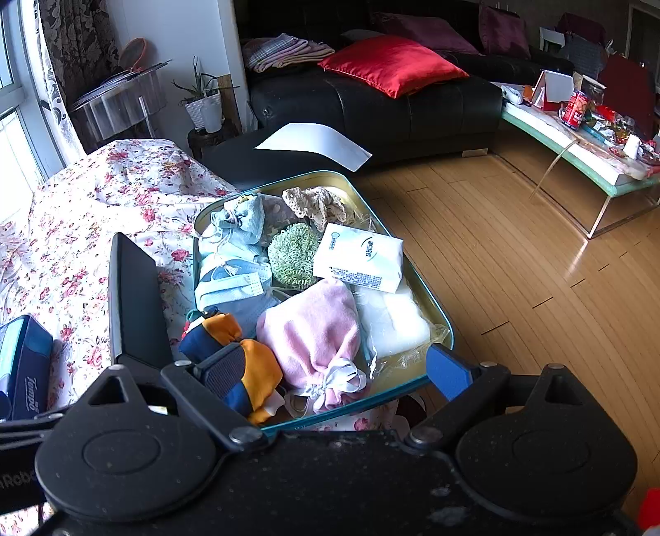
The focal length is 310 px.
<question>In a top-bottom mirrored copy of this photo, which side shows the floral cloth at pixel <143, 189>, left or right?</question>
<answer>left</answer>
<question>If a marble started at the floral cloth at pixel <143, 189> and rolled straight toward the right edge of the photo, would it cross the photo's centre line?</question>
<answer>yes</answer>
